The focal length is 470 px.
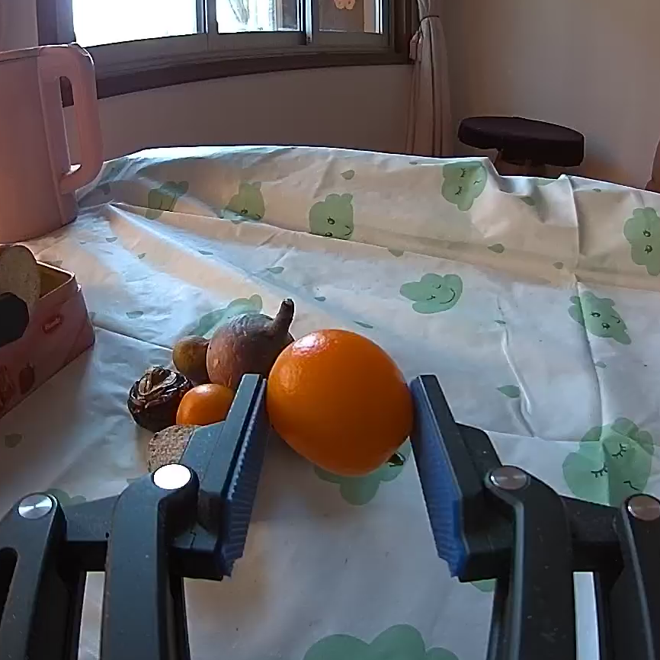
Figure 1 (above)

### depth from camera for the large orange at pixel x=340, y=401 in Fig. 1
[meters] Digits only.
0.10

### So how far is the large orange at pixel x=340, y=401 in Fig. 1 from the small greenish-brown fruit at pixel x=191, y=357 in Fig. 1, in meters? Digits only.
0.16

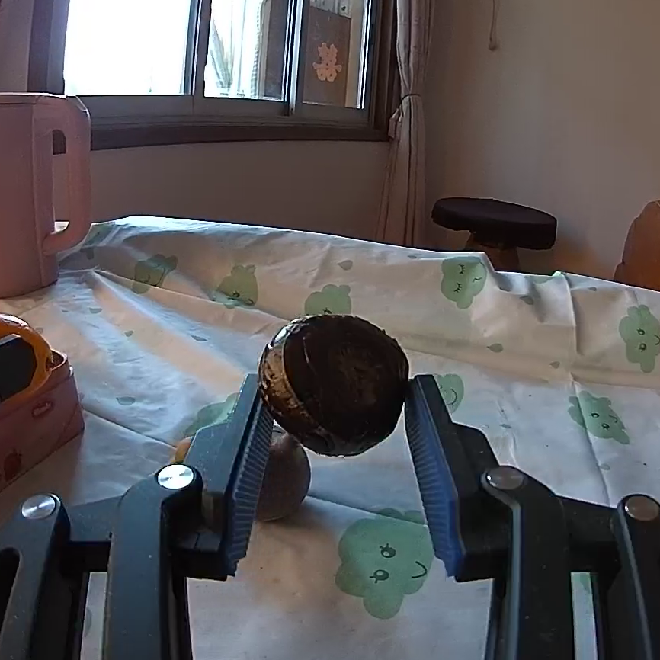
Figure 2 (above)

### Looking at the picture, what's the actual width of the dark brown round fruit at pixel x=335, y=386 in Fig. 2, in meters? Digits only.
0.04

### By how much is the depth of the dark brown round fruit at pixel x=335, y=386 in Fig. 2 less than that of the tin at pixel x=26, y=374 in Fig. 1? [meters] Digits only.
0.12

